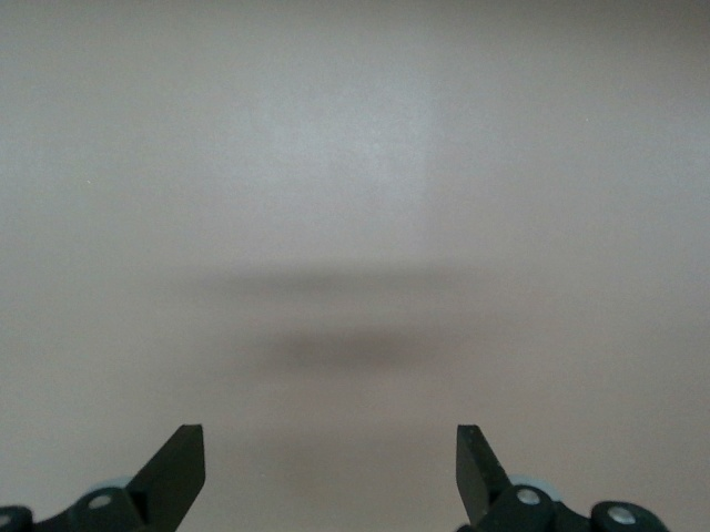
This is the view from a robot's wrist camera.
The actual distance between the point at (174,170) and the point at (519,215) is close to 40 centimeters.
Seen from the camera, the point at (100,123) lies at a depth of 47 centimeters.
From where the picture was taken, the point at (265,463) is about 54 centimeters away.
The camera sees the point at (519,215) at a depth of 50 centimeters.
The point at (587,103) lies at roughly 48 centimeters from the camera.
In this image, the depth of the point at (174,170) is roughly 48 centimeters.
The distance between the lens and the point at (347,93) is 48 centimeters.
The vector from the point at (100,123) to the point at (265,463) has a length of 45 centimeters.
